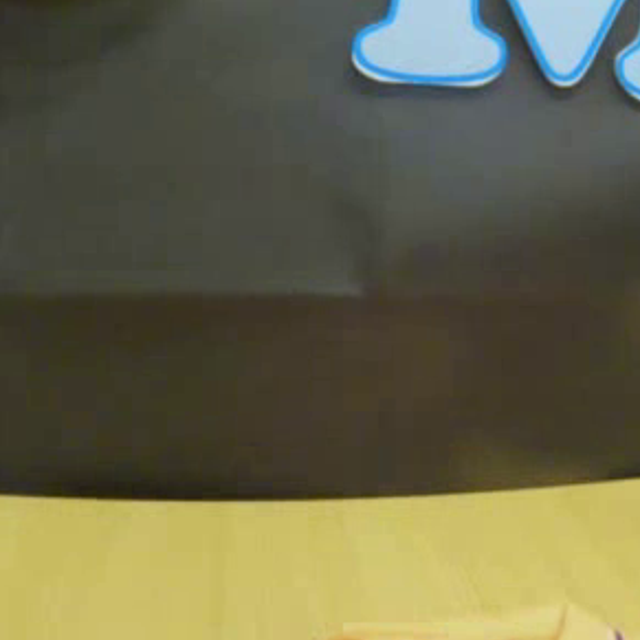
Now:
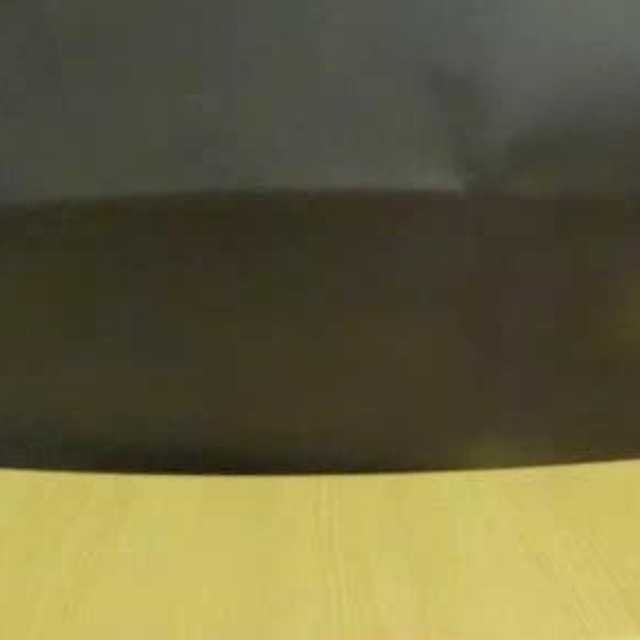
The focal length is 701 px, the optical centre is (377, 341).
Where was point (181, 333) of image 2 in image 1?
[151, 392]
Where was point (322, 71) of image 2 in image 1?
[258, 200]
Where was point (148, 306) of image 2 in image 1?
[126, 372]
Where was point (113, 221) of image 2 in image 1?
[100, 308]
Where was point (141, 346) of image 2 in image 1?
[120, 401]
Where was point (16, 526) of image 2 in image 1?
[26, 538]
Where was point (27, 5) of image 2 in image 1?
[31, 135]
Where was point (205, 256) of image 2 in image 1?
[170, 336]
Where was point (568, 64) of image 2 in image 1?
[447, 191]
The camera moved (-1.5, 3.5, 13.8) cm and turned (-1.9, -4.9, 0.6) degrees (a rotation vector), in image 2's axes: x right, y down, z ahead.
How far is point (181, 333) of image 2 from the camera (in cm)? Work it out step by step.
In image 1: (151, 392)
Lens distortion: too large to triangulate
Estimated depth ≈ 40.1 cm
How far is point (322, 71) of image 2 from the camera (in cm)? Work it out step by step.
In image 1: (258, 200)
Lens distortion: too large to triangulate
Estimated depth ≈ 35.2 cm
